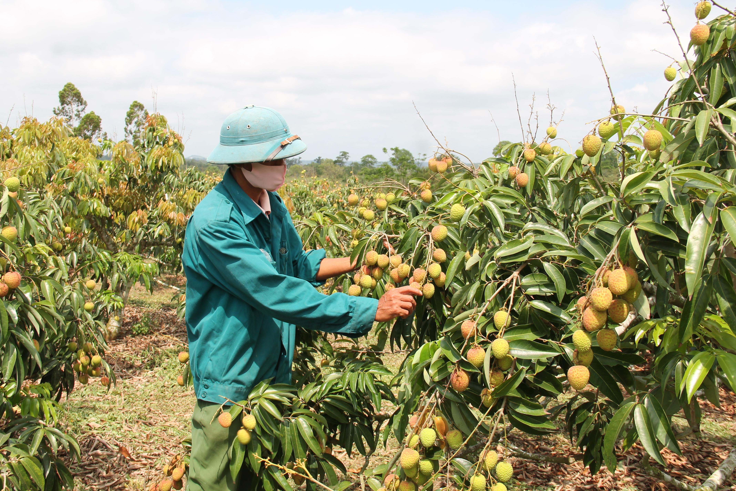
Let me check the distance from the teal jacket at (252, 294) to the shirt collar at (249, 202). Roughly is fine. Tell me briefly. Looks like 0.3 metres.
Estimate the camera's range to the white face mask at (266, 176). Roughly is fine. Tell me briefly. I'd say 1.9 metres.
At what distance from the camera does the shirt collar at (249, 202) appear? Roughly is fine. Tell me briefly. It's 1.9 metres away.
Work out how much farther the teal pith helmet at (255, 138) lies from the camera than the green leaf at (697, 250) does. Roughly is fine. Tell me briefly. I'd say 0.7 metres.
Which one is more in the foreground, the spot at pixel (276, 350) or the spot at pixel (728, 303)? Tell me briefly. That would be the spot at pixel (728, 303).
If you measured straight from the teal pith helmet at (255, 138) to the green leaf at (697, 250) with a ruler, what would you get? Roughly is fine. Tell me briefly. The distance is about 1.2 metres.
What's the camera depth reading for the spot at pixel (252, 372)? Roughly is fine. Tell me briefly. 1.9 metres, roughly.
